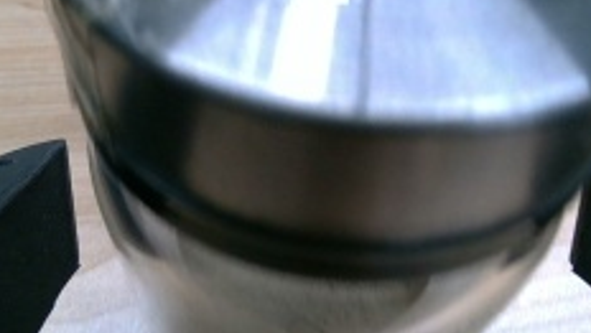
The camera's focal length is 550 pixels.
Need to know how much deeper the spot at pixel (6, 49) is than the spot at pixel (6, 270).
A. 10.7 cm
B. 6.3 cm
A.
Need to know how much deeper the spot at pixel (490, 308) is than the spot at pixel (42, 265).
A. 4.9 cm
B. 7.4 cm
A.
Compute the depth of the spot at pixel (587, 311) in camera coordinates.
A. 35.6 cm
B. 22.4 cm
C. 56.8 cm
D. 14.0 cm
D.
Please determine how far apart the spot at pixel (54, 69) and the spot at pixel (490, 308) are.
A. 14.5 cm
B. 8.8 cm
A.
Quick check: how far is the spot at pixel (6, 270) from the spot at pixel (42, 265)?
0.9 cm
Let me check the distance from the spot at pixel (6, 49) to the spot at pixel (587, 311).
A. 18.8 cm
B. 38.6 cm
A.
